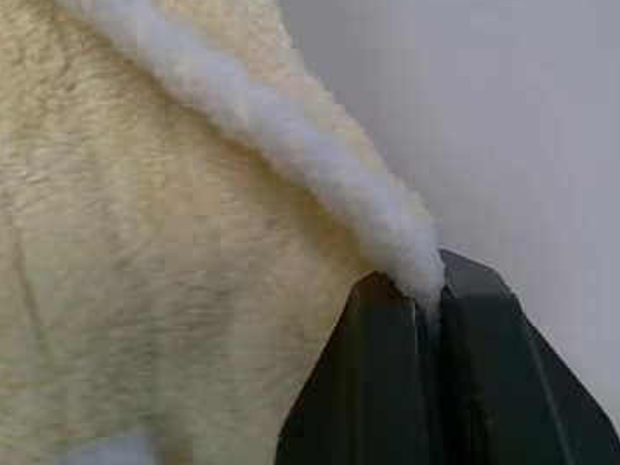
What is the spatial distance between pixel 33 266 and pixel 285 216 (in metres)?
0.034

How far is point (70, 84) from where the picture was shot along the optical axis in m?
0.096

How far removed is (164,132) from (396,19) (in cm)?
7.4

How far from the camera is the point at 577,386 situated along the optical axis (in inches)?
2.71

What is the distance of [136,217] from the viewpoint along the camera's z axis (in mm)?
95

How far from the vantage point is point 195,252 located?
9.6cm

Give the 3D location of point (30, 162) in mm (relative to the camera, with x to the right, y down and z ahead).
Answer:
(-38, -10, 95)

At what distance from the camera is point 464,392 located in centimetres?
6.7

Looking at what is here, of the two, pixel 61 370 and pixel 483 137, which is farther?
pixel 483 137

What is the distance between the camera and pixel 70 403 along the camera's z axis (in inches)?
3.63

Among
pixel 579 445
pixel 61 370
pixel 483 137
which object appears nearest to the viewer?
pixel 579 445

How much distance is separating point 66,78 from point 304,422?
0.194ft

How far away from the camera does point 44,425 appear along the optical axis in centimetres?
9.1

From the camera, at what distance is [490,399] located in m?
0.064

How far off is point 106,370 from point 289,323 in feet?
0.083

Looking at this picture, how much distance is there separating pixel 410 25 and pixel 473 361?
105 mm

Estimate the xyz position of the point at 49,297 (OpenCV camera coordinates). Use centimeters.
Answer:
(-3.5, 0.9, 9.4)

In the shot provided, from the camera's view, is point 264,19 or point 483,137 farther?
point 483,137

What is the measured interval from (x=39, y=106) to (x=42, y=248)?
2.0cm

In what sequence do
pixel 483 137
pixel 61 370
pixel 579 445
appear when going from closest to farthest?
pixel 579 445, pixel 61 370, pixel 483 137

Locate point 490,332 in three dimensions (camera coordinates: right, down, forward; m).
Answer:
(0.019, 0.011, 0.071)

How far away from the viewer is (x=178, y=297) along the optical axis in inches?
3.75
